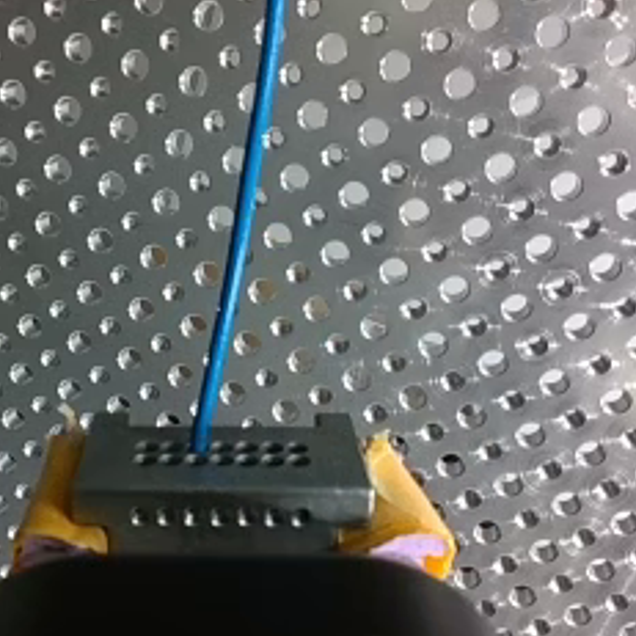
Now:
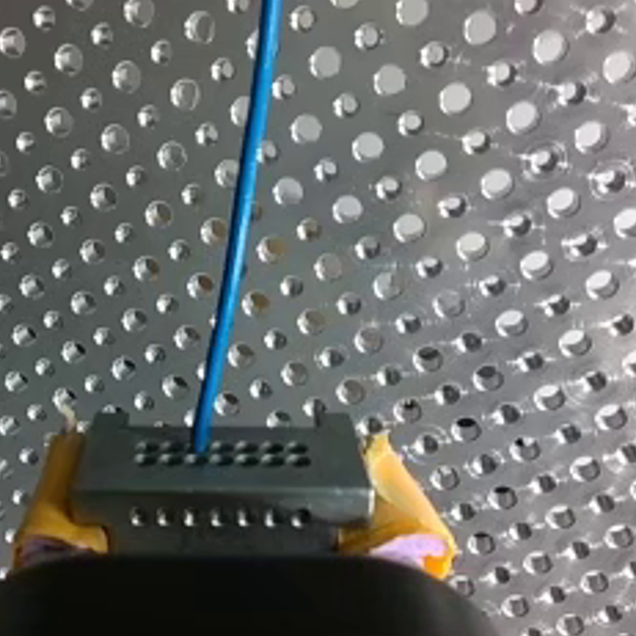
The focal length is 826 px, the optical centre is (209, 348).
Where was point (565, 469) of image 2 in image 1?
[547, 505]
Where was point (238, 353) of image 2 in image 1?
[230, 391]
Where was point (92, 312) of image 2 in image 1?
[88, 351]
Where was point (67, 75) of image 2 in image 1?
[65, 125]
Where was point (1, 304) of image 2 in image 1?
[0, 342]
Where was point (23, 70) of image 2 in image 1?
[22, 120]
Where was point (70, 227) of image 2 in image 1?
[67, 269]
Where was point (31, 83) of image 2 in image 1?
[30, 132]
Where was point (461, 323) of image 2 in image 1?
[445, 363]
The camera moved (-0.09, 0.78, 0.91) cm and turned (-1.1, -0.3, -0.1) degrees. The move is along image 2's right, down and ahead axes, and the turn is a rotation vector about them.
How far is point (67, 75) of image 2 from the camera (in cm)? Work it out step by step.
In image 1: (65, 125)
Lens distortion: small
Without the rotation = (65, 125) rotated by (1.1, 0.3, 0.1) degrees = (69, 108)
Disparity in y = 108 - 75 = 33 px
Pixels from centre = 108 - 348 = -240 px
Depth = (focal length · move down - pixels from centre · move ahead) / disparity = (826 · 0.78 - (-240) · 0.91) / 33 = (644.28 - (-218.4)) / 33 = 862.68 / 33 = 26.1 cm
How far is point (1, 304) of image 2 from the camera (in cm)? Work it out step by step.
In image 1: (0, 342)
Lens distortion: small
Without the rotation = (0, 342) rotated by (1.1, 0.3, 0.1) degrees = (5, 326)
Disparity in y = 326 - 304 = 22 px
Pixels from centre = 326 - 348 = -22 px
Depth = (focal length · move down - pixels from centre · move ahead) / disparity = (826 · 0.78 - (-22) · 0.91) / 22 = (644.28 - (-20.02)) / 22 = 664.3 / 22 = 30.2 cm
